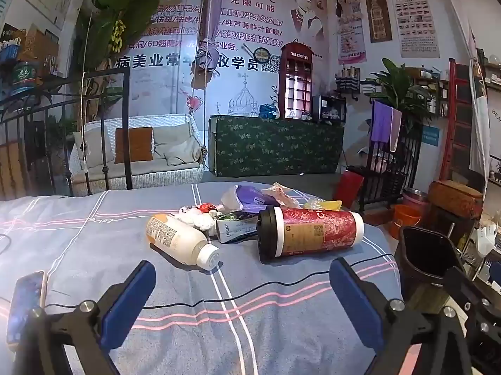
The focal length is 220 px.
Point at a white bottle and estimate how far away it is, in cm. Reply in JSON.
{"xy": [186, 244], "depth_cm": 31.1}
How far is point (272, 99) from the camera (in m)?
2.84
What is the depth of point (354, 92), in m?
2.53
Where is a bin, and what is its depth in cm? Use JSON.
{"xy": [424, 254], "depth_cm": 51.2}
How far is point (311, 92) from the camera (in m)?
2.90
